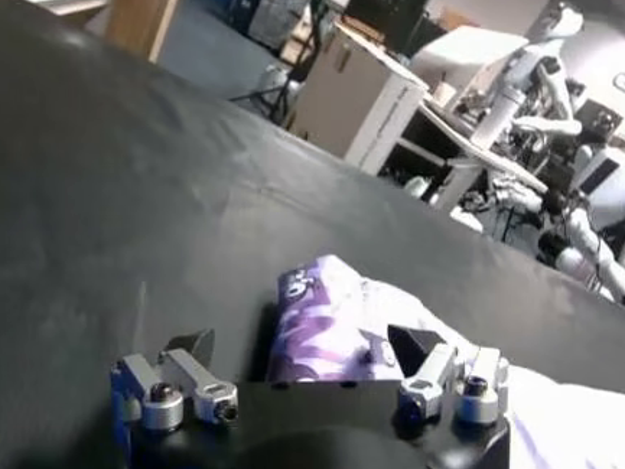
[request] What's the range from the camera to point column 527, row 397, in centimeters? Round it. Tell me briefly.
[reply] Around 29cm.
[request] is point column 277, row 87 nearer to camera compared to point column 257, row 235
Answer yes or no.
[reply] no
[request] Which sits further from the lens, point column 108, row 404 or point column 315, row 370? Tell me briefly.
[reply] Probably point column 315, row 370.
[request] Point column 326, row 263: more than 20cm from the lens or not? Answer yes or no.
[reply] yes
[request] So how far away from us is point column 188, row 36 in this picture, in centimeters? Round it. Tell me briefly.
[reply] Around 428cm.
